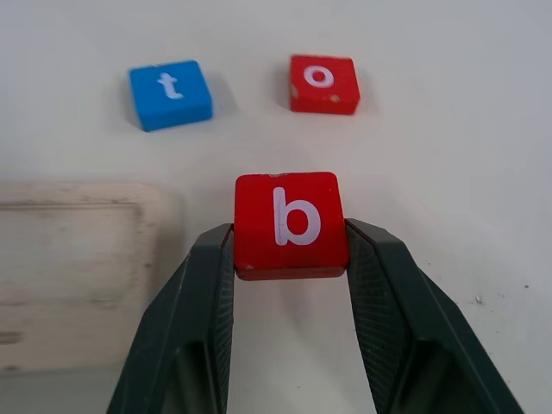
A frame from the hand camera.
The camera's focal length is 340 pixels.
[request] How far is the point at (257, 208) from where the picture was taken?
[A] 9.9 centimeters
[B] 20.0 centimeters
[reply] [A]
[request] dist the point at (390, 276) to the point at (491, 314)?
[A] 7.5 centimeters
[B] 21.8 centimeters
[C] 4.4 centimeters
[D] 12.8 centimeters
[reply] [A]
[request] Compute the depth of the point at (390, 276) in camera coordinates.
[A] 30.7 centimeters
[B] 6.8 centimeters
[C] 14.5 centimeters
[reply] [B]
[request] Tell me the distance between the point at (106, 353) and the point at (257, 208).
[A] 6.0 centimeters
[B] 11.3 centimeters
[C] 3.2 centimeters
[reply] [A]
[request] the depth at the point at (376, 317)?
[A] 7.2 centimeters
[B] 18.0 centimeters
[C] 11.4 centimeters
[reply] [A]
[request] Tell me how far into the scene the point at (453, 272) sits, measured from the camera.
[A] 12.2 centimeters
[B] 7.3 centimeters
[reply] [A]
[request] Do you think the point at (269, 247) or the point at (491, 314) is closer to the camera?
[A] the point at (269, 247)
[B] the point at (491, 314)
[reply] [A]
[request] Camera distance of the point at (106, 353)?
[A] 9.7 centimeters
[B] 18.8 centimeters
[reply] [A]
